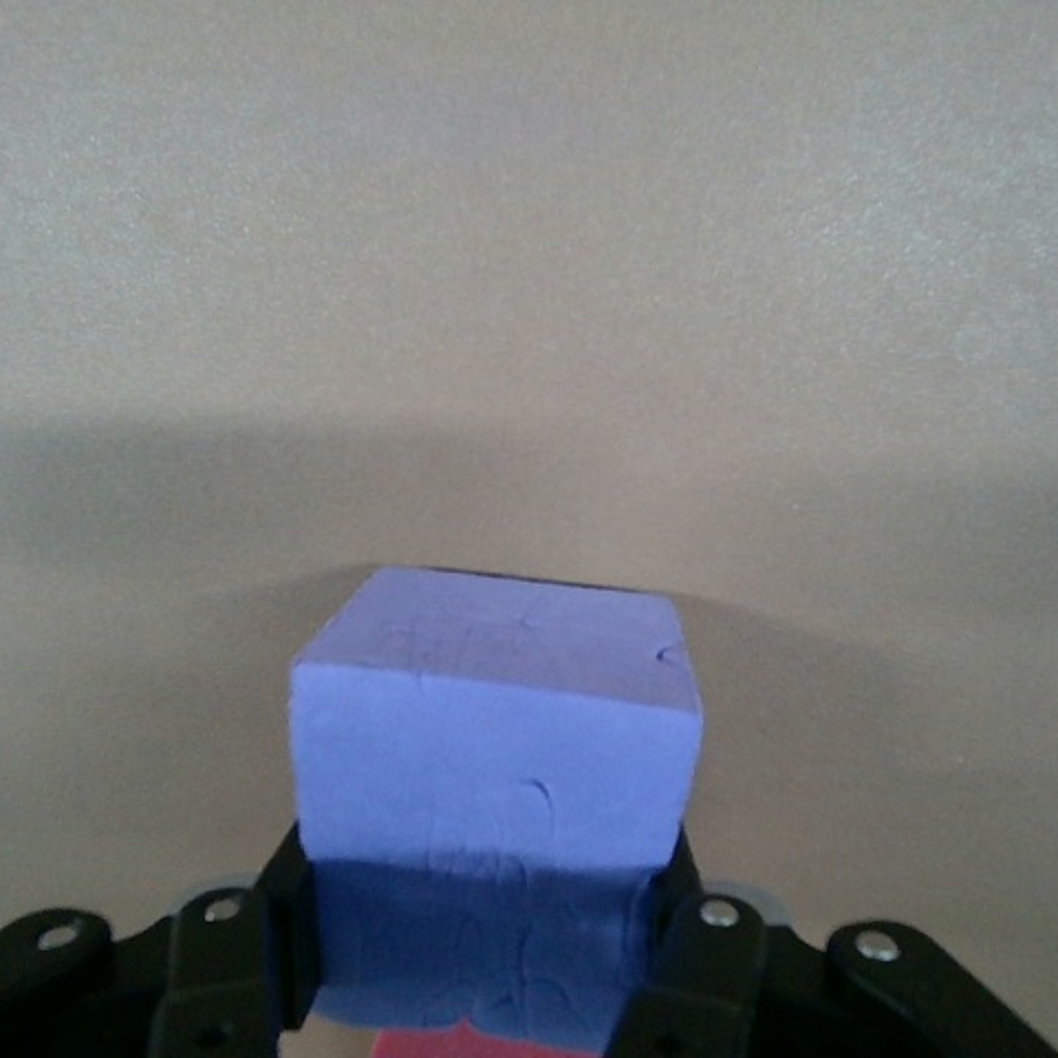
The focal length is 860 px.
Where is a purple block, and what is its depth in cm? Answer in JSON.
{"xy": [499, 732], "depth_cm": 12.0}
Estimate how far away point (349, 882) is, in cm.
12.8
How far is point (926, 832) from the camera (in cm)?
18.9
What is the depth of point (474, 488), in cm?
17.9
